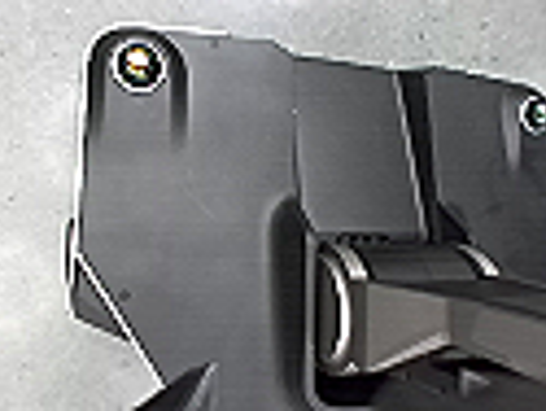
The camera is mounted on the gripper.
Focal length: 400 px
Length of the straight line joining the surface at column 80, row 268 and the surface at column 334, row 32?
66.3 cm.

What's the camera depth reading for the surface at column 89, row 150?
39.6 cm.

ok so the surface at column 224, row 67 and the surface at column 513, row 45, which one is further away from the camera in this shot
The surface at column 513, row 45.

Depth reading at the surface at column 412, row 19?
85.3 cm.

